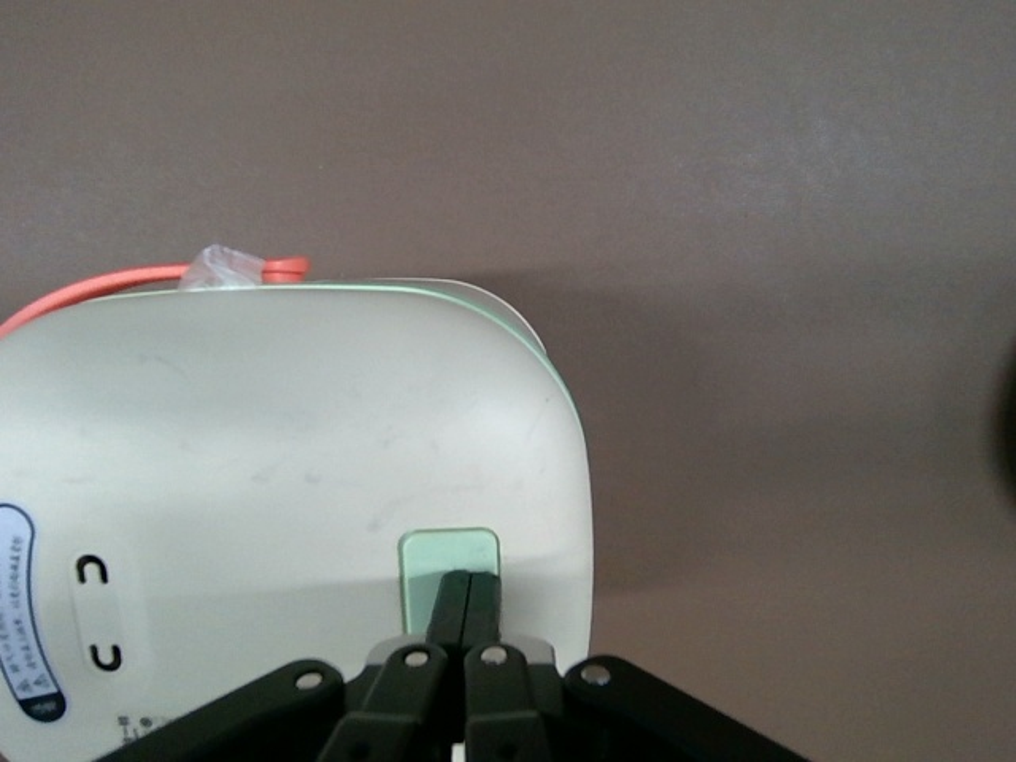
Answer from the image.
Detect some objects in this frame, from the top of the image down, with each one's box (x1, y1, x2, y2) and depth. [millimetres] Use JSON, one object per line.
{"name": "clear plastic wrap", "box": [178, 244, 265, 291], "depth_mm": 163}
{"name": "orange cable", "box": [0, 257, 310, 338], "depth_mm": 180}
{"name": "white plastic container", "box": [0, 281, 592, 762], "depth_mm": 153}

